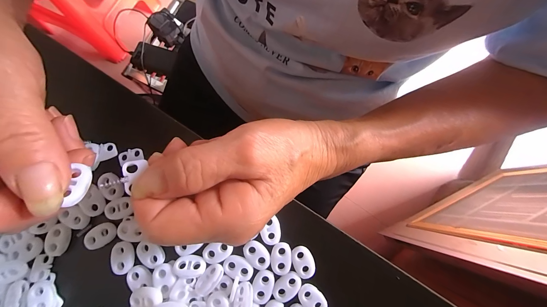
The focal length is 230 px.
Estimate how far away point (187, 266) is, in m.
0.166
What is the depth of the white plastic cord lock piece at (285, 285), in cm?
16.8
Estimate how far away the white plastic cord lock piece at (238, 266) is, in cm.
16.9
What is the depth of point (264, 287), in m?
0.165
